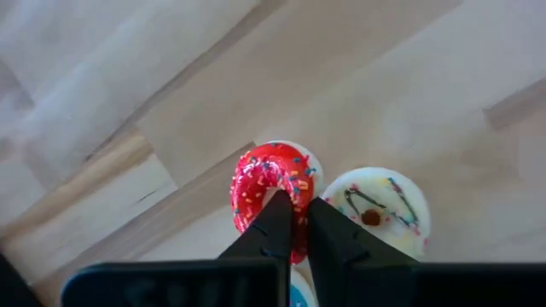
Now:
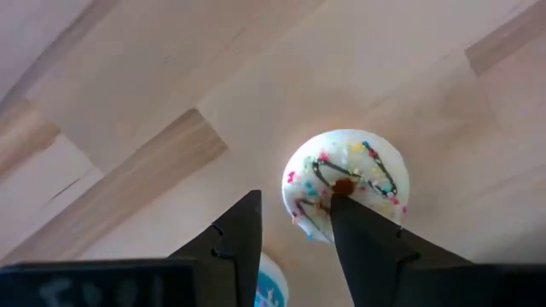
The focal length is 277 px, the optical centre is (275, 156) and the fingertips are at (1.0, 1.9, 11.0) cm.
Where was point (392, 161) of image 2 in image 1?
[414, 196]
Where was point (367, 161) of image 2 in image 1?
[391, 194]
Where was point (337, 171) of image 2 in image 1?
[366, 201]
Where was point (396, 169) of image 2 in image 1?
[417, 203]
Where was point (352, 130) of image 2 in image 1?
[382, 168]
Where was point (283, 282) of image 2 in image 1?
[311, 298]
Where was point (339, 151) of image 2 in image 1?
[368, 183]
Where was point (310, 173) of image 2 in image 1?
[343, 200]
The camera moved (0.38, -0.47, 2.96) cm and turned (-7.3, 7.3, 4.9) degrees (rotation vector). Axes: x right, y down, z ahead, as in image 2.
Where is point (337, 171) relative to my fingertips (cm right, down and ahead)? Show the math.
Same point in image 1: (366, 201)
Lens distortion: small
With the camera's turn undone = (366, 201) rotated by (7.3, -7.3, -4.9) degrees = (329, 158)
Parallax in y = 158 − 171 = -13 px
Pixels from centre = 158 − 156 = 2 px
Depth = (focal length × move down − pixels from centre × move ahead) ÷ parallax = (277 × (-0.47) − 2 × 2.96) ÷ (-13) = (-130.19 − 5.92) ÷ (-13) = -136.11 ÷ (-13) = 10.5 cm
Right of the camera = (x − centre x) × depth ÷ focal length = (337 − 275) × 10.5 ÷ 277 = 2.4 cm
Down from the camera = (y − centre y) × depth ÷ focal length = (171 − 156) × 10.5 ÷ 277 = 0.6 cm
Offset = (right, down, depth) − fingertips = (2.4, 0.6, 10.5) − (1.0, 1.9, 11.0) = (1.4, -1.3, -0.5) cm
Between the fingers? maybe
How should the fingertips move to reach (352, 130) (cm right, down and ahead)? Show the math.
Same point in image 1: (382, 168)
Lens distortion: small
With the camera's turn undone = (382, 168) rotated by (7.3, -7.3, -4.9) degrees = (343, 125)
Parallax in x = 343 − 352 = -9 px, too small to triangulate
Depth by eye ≈ 11.0 cm
Right of the camera = (x − centre x) × depth ÷ focal length = (352 − 275) × 11.0 ÷ 277 = 3.1 cm
Down from the camera = (y − centre y) × depth ÷ focal length = (130 − 156) × 11.0 ÷ 277 = -1.0 cm
Offset = (right, down, depth) − fingertips = (3.1, -1.0, 11.0) − (1.0, 1.9, 11.0) = (2.1, -2.9, 0.0) cm
Between the fingers? no
